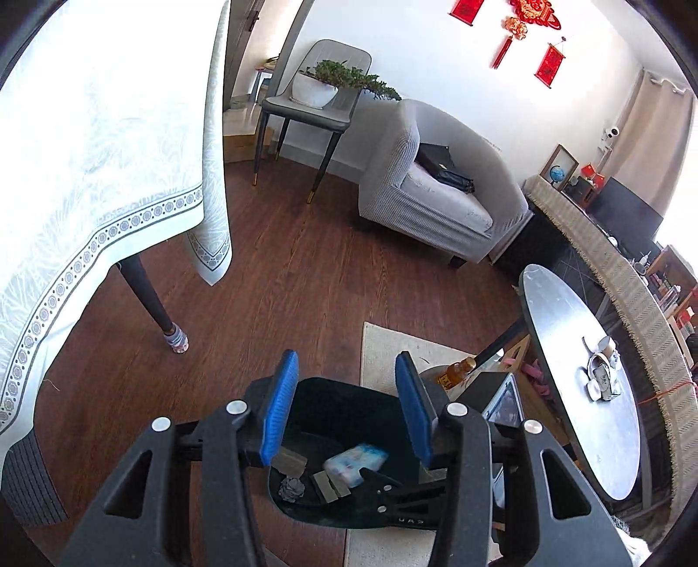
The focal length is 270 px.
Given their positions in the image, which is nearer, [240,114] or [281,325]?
[281,325]

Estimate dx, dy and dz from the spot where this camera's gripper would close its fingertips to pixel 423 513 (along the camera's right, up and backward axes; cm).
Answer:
(6.0, -14.0, -1.7)

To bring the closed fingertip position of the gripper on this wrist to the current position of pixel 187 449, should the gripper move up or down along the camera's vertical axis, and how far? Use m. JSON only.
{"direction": "down", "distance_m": 0.017}

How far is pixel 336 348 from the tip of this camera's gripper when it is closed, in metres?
0.67

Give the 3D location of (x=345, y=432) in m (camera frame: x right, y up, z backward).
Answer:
(-0.003, -0.327, -0.547)

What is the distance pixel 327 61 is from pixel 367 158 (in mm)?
717

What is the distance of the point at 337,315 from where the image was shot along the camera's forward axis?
0.86 metres

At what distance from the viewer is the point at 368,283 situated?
102.8 cm

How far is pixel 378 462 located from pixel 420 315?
751 millimetres

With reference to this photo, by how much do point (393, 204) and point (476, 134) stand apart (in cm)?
80.1

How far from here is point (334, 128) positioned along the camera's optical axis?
3.297ft

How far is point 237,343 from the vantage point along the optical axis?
26.38 inches

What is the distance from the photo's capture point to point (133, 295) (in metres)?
0.61

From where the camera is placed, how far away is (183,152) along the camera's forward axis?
21.1 centimetres

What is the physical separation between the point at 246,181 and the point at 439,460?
1.41 metres

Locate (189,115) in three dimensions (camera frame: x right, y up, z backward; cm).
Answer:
(-15.6, 17.2, -19.0)

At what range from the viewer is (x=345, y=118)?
106.9 centimetres

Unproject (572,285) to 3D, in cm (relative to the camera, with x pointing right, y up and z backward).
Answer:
(155.4, 2.1, -135.8)

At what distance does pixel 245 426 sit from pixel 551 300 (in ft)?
1.54

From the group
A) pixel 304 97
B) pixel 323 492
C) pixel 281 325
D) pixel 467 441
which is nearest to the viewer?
pixel 467 441

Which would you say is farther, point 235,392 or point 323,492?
point 235,392

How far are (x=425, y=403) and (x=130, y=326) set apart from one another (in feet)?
2.55

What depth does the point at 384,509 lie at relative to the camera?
0.17 m

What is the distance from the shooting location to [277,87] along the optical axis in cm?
122.9

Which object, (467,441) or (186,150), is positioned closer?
(467,441)

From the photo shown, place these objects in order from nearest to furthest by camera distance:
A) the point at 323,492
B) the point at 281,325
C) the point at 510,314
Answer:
the point at 323,492, the point at 281,325, the point at 510,314

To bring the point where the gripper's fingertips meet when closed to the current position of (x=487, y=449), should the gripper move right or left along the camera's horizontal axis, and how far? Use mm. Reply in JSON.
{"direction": "right", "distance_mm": 40}
